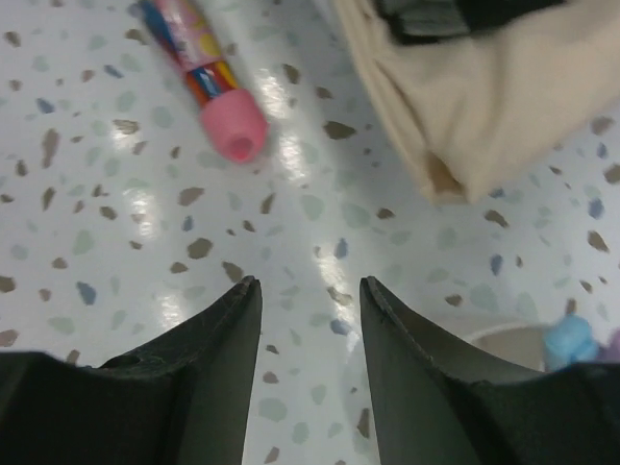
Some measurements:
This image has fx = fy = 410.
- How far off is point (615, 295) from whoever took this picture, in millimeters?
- 307 mm from the camera.
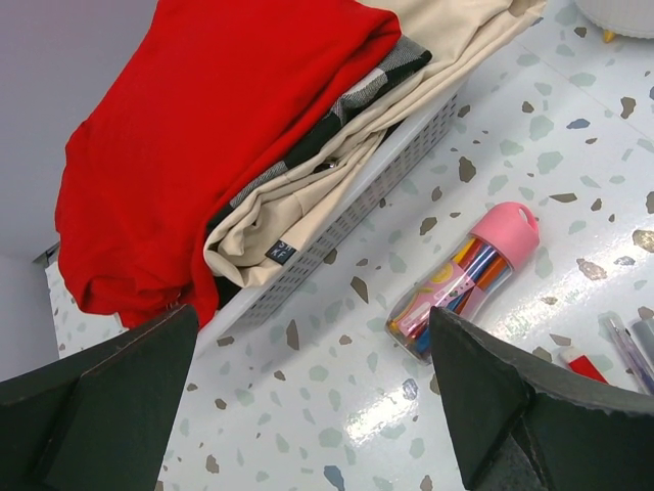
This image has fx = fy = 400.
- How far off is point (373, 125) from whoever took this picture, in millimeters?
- 240 mm from the camera.
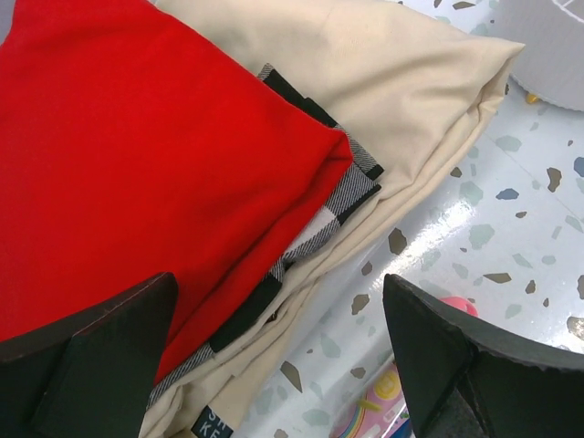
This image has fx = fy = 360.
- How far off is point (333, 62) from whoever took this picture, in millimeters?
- 203 mm from the camera.
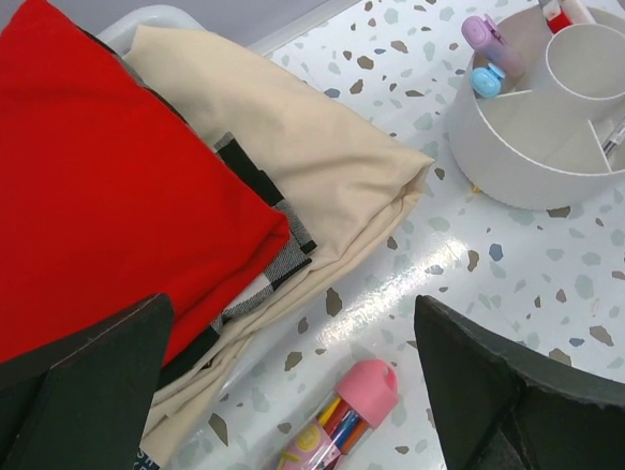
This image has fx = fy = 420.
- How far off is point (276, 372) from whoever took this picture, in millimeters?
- 345 mm from the camera.
